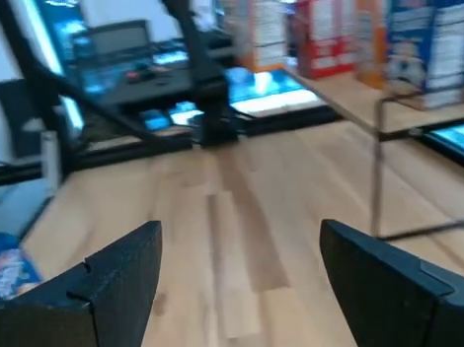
If the orange box @ x=371, y=44 gets towed away from the middle of the image, which side goes last, left or right? Answer: Left.
To find the orange box @ x=371, y=44 in a copy of this photo flipped top-to-bottom, should you look on the left or right? Answer: Right.
If this image were displayed mirrored, would the blue cereal box @ x=432, y=25 show up on the right or left half? Answer: Left.
To move the blue cereal box @ x=432, y=25 to the centre of the picture, should it be slid right or left? Answer: Left.
